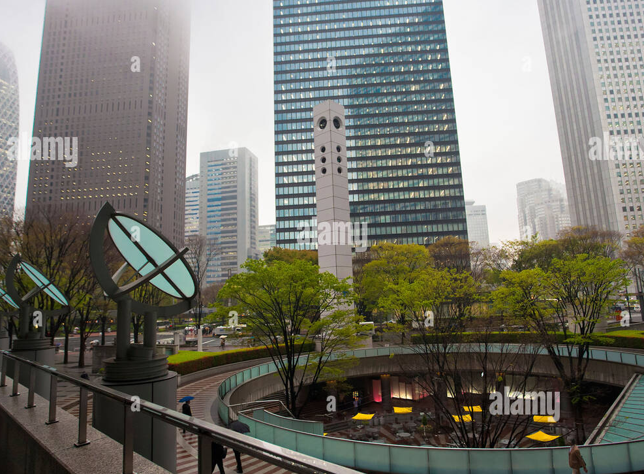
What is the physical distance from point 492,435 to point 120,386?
1711 centimetres

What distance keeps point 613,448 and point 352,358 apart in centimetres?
1432

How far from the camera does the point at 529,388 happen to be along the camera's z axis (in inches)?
949

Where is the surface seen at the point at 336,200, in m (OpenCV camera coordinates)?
(1.38, -3.23, 33.04)

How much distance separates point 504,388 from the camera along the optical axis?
19710 millimetres

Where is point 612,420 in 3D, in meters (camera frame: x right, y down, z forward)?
(12.20, 7.70, 14.09)

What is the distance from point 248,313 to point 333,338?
17.2 feet

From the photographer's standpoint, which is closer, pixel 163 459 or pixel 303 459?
pixel 303 459

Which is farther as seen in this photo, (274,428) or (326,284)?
(326,284)

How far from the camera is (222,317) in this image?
19.8 metres

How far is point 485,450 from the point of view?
9850 millimetres

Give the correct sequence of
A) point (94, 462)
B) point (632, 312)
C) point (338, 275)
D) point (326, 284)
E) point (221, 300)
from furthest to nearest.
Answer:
point (632, 312), point (338, 275), point (221, 300), point (326, 284), point (94, 462)

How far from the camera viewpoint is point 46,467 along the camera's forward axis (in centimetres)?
368

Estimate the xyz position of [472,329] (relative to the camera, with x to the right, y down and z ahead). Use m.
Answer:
(9.09, 5.63, 20.97)

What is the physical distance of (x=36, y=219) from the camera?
2502 centimetres

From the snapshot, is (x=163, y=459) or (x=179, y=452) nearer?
(x=163, y=459)

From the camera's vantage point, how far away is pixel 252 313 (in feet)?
66.2

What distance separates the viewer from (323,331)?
2112cm

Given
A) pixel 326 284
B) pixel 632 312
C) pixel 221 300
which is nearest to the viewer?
pixel 326 284

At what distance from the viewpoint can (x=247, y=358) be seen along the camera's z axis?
27.3m

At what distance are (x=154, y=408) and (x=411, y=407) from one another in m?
22.6

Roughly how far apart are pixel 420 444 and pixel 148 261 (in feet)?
49.9

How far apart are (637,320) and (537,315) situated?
3496 cm
